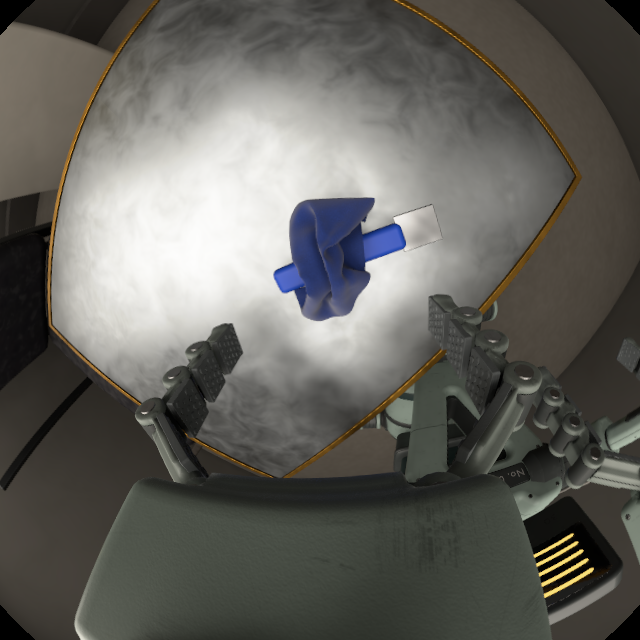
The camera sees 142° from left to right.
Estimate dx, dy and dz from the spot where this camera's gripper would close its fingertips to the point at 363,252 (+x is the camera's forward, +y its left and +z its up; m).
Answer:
(0.141, -0.045, 0.082)

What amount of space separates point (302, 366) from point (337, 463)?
1.726 meters

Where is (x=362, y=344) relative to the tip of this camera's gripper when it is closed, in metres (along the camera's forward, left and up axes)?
(0.221, -0.056, -0.032)

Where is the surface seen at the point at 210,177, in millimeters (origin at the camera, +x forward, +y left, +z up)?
(276, 141, 183)

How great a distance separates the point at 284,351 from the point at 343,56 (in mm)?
422

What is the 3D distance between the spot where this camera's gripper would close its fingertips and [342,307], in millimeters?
155

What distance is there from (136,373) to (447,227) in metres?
0.615

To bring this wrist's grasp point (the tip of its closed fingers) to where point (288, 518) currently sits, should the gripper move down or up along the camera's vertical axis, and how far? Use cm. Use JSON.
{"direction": "down", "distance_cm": 3.0}

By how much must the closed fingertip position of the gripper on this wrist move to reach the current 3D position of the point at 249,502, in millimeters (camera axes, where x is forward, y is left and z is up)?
(-112, 19, -30)

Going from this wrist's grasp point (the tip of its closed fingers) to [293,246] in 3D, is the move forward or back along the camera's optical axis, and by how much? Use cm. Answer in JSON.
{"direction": "forward", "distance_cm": 12.4}

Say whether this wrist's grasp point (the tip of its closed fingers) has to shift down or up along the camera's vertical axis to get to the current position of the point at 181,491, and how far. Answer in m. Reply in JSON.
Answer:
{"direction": "down", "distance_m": 0.032}

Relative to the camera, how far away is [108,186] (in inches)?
10.82

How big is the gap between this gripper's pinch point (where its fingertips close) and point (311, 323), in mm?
212

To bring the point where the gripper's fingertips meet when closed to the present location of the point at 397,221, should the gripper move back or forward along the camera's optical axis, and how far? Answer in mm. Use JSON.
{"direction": "forward", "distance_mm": 138}

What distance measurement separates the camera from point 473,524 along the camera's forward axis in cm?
2.6

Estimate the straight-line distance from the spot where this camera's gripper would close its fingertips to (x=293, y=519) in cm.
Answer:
12.0

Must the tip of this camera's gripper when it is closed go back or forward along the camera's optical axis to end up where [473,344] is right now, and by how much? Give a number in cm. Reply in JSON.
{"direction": "back", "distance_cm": 5.3}

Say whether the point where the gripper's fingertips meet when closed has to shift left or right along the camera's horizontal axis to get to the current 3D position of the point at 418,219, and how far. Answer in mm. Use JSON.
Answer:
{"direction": "right", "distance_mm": 115}

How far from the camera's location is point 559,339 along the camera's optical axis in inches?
46.55

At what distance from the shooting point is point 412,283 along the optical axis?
32.4 centimetres
